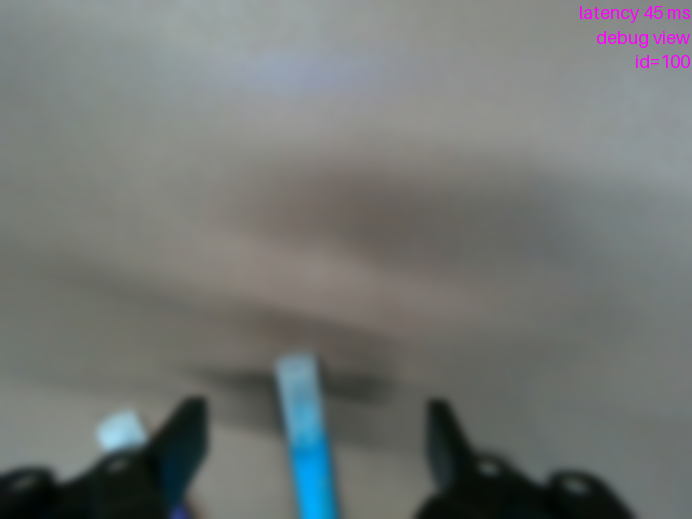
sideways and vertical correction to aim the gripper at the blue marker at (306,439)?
Left by 0.006 m; down by 0.013 m
